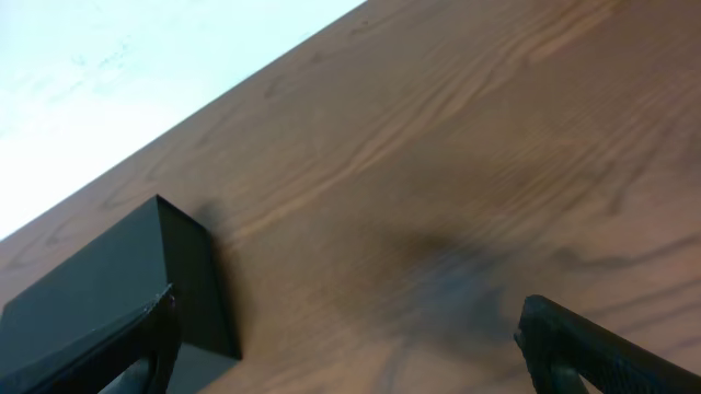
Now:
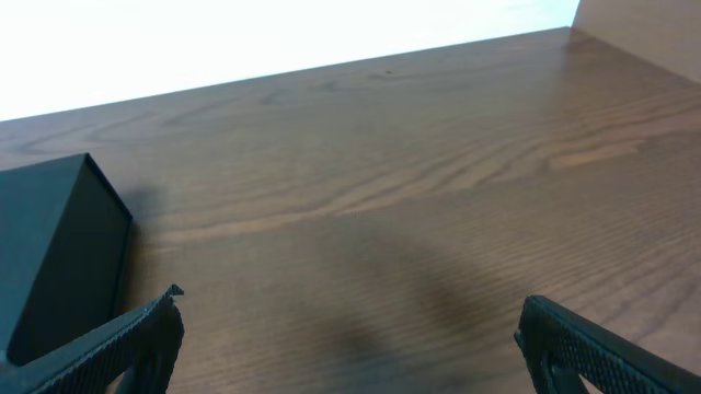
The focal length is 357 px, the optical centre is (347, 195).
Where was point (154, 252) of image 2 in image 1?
[232, 249]
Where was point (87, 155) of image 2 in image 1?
[157, 196]
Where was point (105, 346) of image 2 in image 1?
on the gripper
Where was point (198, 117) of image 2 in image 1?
[221, 129]
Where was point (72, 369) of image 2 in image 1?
on the gripper
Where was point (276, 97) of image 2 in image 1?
[276, 87]
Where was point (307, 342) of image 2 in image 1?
[365, 274]
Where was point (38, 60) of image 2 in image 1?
[84, 132]
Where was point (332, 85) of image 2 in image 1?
[319, 56]
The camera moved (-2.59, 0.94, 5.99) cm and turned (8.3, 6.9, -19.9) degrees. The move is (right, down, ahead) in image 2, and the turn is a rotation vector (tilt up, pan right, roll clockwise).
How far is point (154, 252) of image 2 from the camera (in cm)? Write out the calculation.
Match in image 1: (232, 249)
Lens distortion: small
Corrected for the turn = (232, 249) rotated by (-8.3, -6.9, 19.9) degrees = (158, 252)
Shift in x = 158 - 154 = 4 px, too small to triangulate
Depth by eye: about 31.6 cm
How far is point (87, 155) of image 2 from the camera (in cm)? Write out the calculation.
Match in image 1: (157, 196)
Lens distortion: small
Corrected for the turn = (157, 196) rotated by (-8.3, -6.9, 19.9) degrees = (102, 171)
Shift in y = 171 - 155 = 16 px
Pixels from centre = 171 - 195 = -24 px
Depth = (focal length * move down - pixels from centre * move ahead) / shift = (357 * 0.94 - (-24) * 5.99) / 16 = (335.58 - (-143.76)) / 16 = 479.34 / 16 = 30.0 cm
